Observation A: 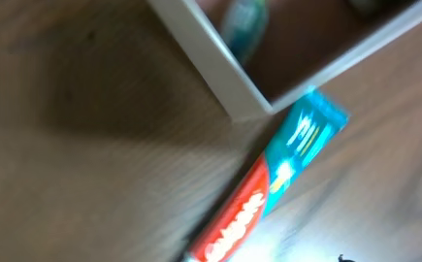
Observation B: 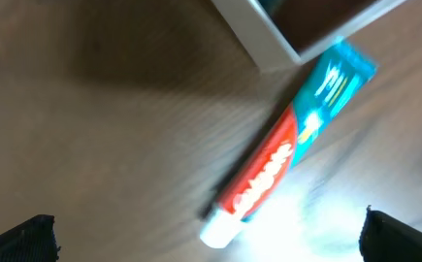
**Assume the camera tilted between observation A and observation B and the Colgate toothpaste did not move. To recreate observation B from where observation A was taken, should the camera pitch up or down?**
down

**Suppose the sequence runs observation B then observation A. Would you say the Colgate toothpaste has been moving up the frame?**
no

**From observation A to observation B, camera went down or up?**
down

